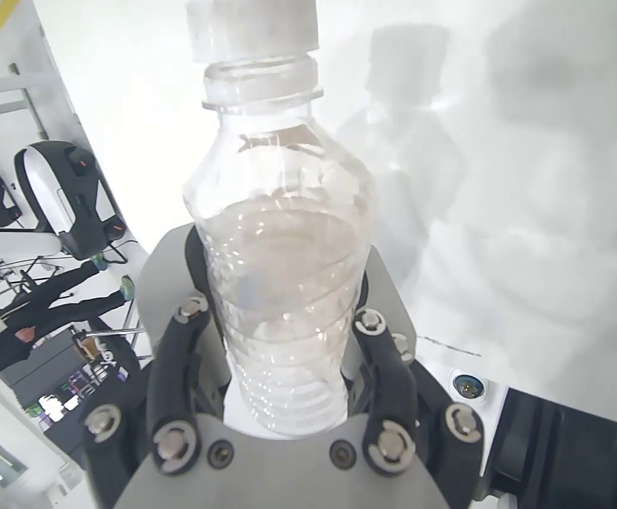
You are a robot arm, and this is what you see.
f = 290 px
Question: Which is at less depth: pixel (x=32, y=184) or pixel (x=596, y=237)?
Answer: pixel (x=596, y=237)

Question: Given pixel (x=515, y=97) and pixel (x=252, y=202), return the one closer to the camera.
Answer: pixel (x=252, y=202)

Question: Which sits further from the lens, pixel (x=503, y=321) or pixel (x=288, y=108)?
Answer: pixel (x=503, y=321)

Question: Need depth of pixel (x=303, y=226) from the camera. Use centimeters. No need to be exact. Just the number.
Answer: 8

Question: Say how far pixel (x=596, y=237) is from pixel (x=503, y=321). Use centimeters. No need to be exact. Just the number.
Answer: 6

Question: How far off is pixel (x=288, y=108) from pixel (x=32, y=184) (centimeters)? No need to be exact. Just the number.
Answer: 200

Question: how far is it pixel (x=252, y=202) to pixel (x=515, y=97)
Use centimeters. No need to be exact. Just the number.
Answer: 11

